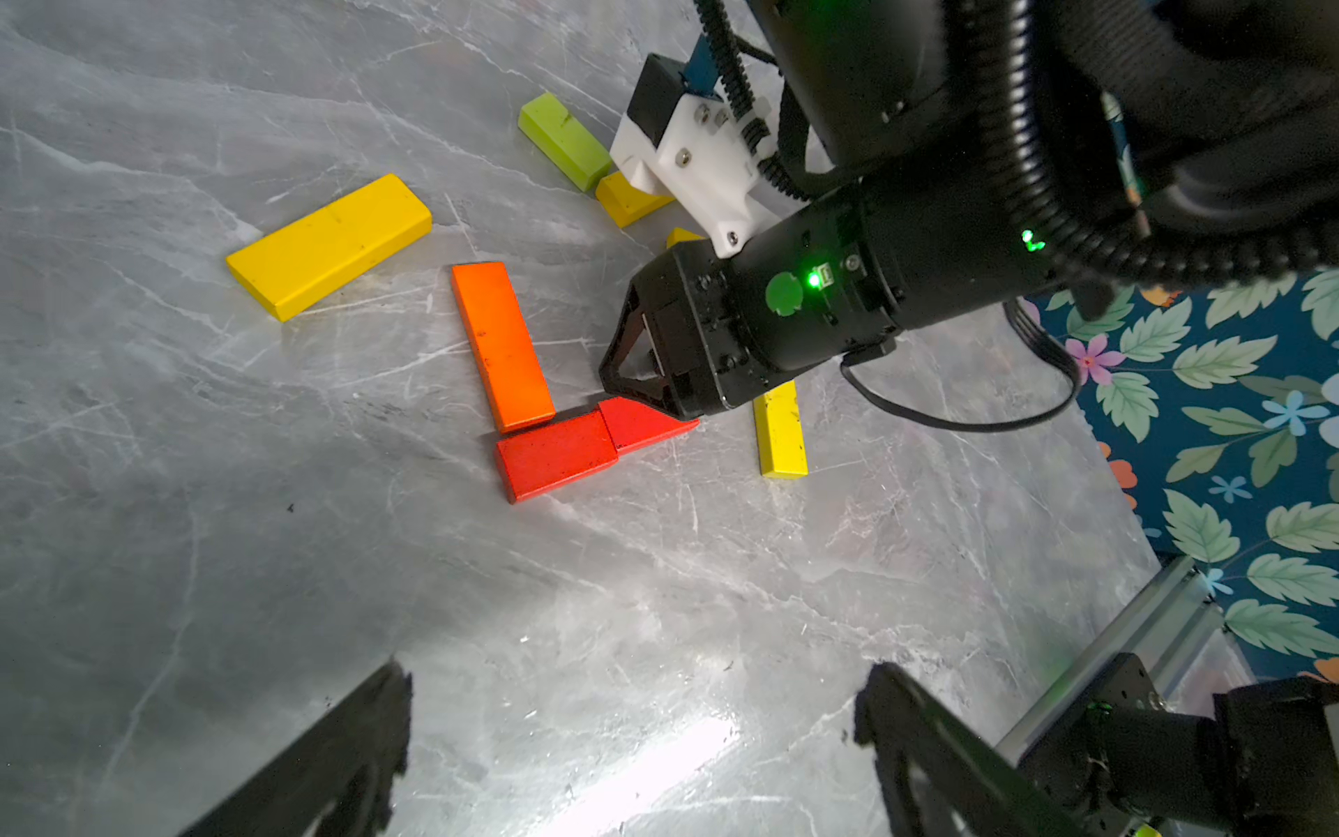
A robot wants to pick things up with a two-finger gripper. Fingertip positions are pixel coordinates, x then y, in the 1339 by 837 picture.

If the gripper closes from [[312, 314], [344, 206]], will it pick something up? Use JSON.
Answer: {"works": false, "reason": "finger_hits_object"}

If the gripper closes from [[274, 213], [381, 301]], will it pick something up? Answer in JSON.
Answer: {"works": true}

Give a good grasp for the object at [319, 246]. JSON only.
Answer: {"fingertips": [[301, 211], [381, 288]]}

